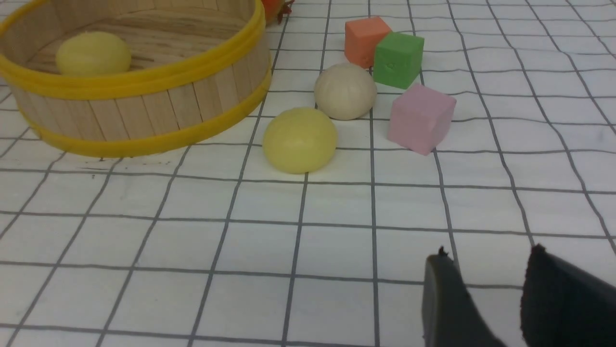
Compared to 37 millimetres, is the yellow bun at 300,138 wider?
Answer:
yes
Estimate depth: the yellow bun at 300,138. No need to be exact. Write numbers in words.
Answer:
three hundred nineteen millimetres
